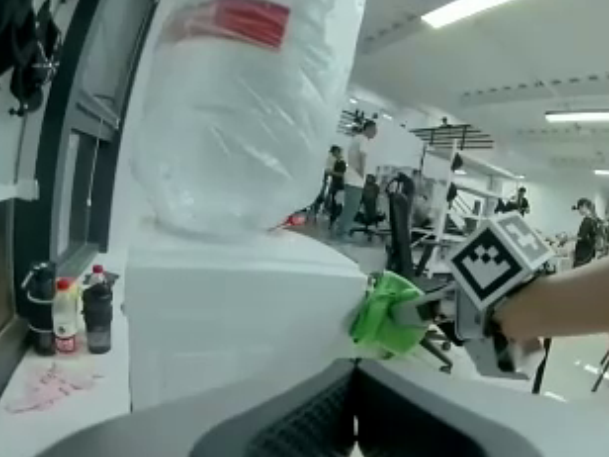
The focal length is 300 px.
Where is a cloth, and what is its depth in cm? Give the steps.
Position in the image: (376, 331)
Opposite edges: (363, 301), (422, 338)
Span in the image = sqrt((422 - 363)^2 + (338 - 301)^2) = 70 px
Actual span ≈ 8.9 cm
Depth = focal length * actual span / span in the image = 300 * 8.9 / 70 = 38.1 cm
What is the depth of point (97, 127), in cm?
105.0
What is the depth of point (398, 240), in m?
1.702
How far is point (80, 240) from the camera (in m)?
1.259
